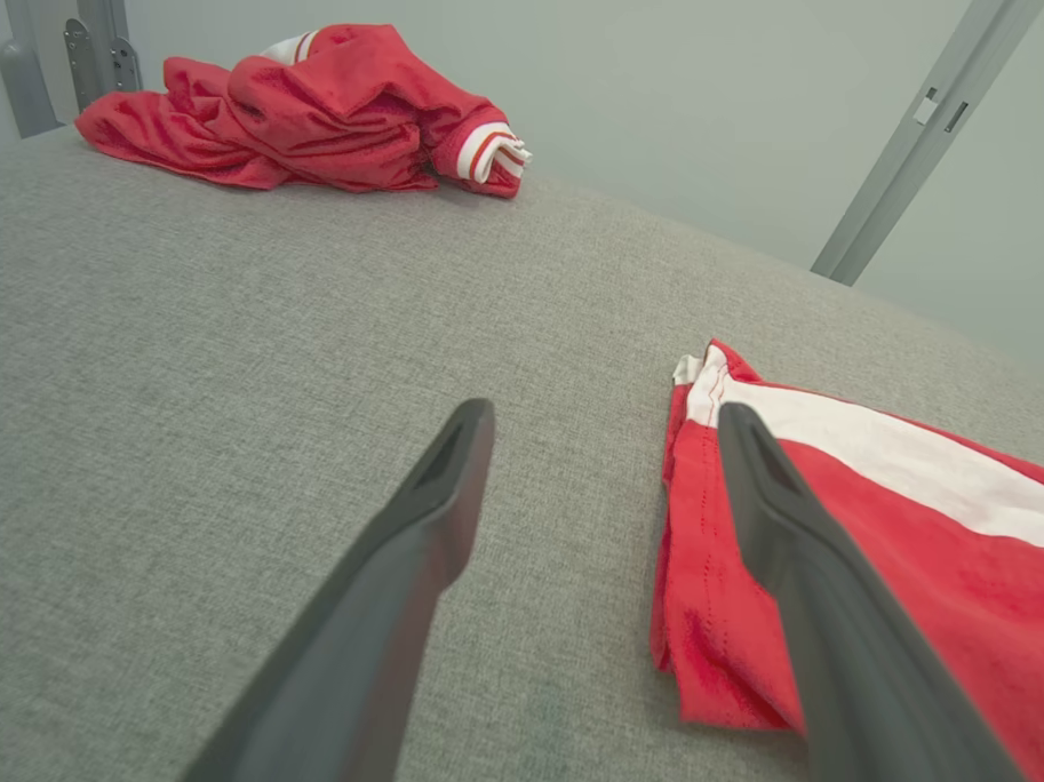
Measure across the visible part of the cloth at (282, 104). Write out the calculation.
True size ≈ 21.9 cm
Endpoints: (99, 98), (503, 113)
Size in the image = √((503 − 99)² + (113 − 98)²) = 404 px
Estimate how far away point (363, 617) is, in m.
0.065
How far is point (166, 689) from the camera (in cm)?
13.4
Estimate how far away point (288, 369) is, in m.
0.206
